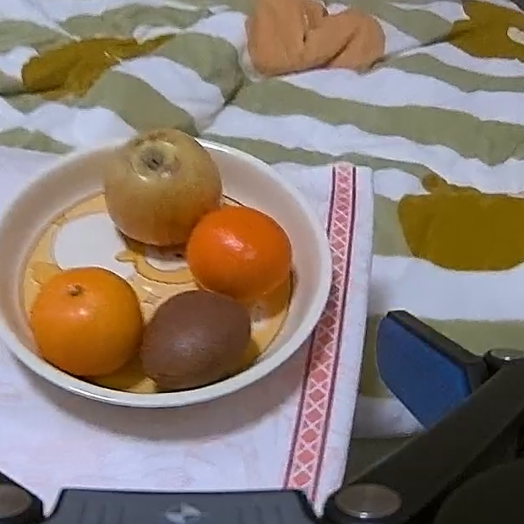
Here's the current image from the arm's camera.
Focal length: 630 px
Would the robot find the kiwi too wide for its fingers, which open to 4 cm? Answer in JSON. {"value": true}
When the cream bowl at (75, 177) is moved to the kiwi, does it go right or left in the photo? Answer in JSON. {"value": "right"}
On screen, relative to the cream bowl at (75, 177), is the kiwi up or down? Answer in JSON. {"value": "down"}
